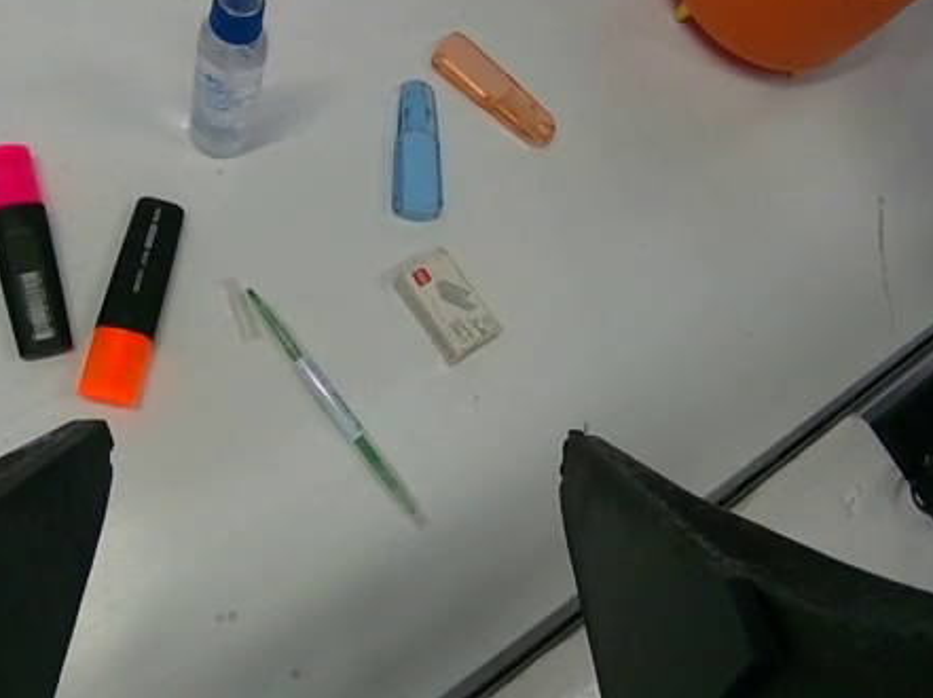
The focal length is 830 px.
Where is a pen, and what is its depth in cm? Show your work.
Pixel: (305, 366)
Opposite edges: (246, 292), (421, 520)
Apparent size = sqrt((421 - 246)^2 + (520 - 292)^2) = 287 px
Actual size ≈ 14.2 cm
Distance = focal length * actual size / apparent size = 830 * 14.2 / 287 = 41.1 cm
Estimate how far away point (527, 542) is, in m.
0.417
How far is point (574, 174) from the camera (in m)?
0.490
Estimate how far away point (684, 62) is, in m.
0.539
